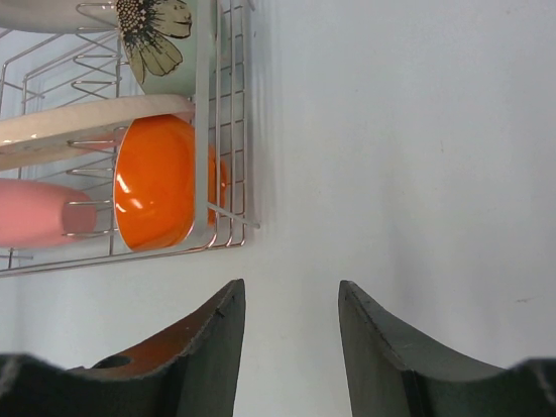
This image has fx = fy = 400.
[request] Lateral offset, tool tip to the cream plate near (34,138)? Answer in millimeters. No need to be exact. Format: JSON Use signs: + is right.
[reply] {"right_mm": -143}
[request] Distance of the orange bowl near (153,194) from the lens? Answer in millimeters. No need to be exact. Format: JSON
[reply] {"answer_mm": 248}
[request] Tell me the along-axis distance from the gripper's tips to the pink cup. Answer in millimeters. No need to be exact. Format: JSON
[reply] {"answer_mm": 183}
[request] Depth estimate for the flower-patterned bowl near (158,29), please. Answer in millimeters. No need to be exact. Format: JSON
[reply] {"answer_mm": 278}
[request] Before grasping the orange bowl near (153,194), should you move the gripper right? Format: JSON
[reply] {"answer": false}
